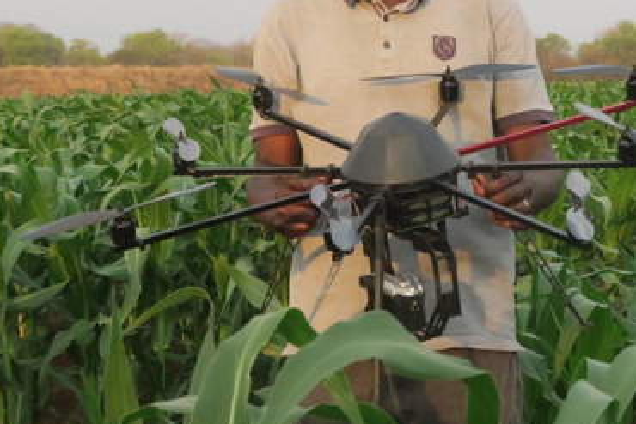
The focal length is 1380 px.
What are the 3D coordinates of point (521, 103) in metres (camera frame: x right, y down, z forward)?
(0.37, -0.19, 2.46)

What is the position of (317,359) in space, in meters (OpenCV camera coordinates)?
(0.00, 0.14, 1.28)

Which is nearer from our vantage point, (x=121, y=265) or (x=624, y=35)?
(x=121, y=265)

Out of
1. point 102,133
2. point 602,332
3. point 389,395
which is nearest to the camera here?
point 389,395

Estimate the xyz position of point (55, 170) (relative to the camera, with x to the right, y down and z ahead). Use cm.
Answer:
(-98, -16, 525)

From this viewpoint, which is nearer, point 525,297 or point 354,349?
point 354,349

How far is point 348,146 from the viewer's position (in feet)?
5.87

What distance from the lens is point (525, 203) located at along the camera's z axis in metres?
2.05

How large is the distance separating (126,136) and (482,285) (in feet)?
15.7

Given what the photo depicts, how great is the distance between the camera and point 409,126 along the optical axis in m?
1.63

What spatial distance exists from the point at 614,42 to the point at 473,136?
58.8 meters

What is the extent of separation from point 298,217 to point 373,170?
1.44 ft

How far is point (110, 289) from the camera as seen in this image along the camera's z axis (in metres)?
4.63

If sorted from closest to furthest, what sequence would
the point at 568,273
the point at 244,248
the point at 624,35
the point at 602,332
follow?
1. the point at 602,332
2. the point at 568,273
3. the point at 244,248
4. the point at 624,35

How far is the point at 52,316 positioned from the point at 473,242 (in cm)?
292

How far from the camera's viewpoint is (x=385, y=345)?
1.29 metres

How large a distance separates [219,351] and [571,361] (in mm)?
2171

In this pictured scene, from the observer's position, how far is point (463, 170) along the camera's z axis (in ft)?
6.00

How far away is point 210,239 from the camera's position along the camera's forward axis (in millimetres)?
4766

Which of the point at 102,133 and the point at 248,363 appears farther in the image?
the point at 102,133

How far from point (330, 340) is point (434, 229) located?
1.85 feet

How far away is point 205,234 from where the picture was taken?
15.6ft

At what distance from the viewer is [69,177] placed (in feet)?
17.0
